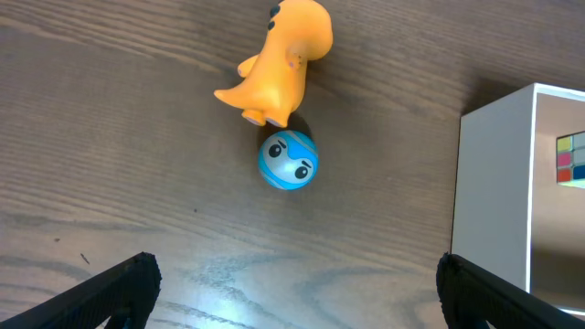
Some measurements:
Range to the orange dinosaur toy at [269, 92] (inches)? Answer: 10.9 in
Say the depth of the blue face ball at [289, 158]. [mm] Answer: 266 mm
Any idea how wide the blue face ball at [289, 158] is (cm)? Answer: 5.5 cm
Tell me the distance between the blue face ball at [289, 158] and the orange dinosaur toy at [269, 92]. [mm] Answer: 65 mm
